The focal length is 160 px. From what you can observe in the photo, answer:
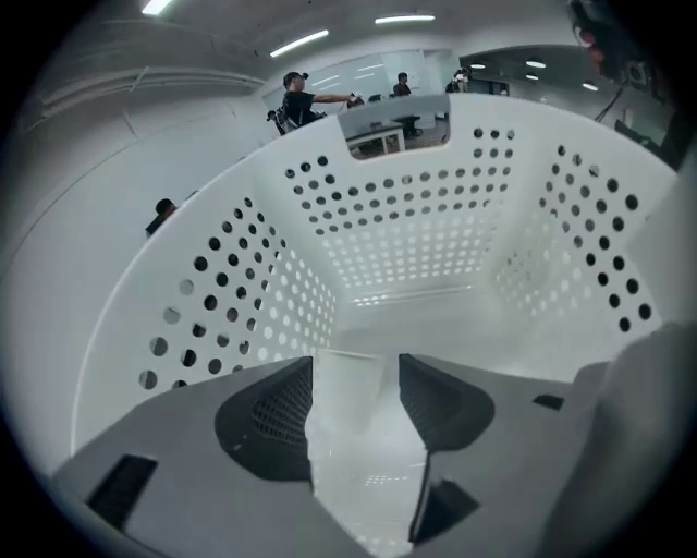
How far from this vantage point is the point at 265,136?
3083mm

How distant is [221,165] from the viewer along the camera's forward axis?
201.5 centimetres

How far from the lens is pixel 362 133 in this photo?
1.231 metres

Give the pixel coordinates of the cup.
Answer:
(349,420)

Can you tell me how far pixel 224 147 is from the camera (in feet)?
6.712
